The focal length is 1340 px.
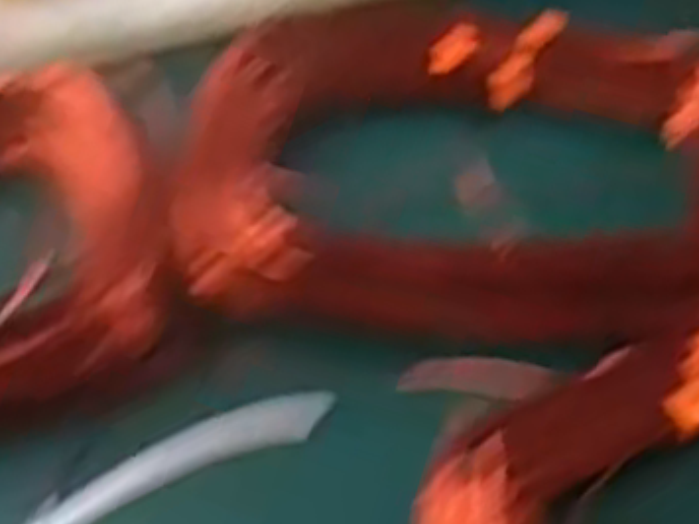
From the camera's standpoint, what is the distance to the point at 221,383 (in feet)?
1.269

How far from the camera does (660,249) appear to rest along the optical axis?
1.266 feet

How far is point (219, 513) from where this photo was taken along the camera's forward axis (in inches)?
14.39

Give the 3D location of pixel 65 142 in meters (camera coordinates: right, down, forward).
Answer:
(-0.085, -0.036, 0.408)

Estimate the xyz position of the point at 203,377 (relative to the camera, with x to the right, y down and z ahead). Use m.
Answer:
(-0.042, 0.033, 0.386)

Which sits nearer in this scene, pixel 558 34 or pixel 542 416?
pixel 542 416

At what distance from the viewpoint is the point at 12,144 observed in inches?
16.19

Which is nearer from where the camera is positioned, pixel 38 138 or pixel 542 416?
pixel 542 416

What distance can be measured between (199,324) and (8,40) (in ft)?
0.391

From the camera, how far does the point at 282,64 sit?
428 mm

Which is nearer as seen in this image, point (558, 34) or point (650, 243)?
point (650, 243)

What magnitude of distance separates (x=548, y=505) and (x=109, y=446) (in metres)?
0.122

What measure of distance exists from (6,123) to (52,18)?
4.9 centimetres

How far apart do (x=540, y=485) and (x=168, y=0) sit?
0.209m

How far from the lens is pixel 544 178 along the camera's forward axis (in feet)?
1.370

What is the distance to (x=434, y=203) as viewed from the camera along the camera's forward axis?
16.25 inches

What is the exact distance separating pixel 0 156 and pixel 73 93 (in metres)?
0.029

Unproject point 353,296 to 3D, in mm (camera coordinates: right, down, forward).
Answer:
(1, 10, 393)

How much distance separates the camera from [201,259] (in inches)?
15.44

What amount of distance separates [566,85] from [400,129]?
5.5cm

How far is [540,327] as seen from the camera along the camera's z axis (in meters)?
0.384
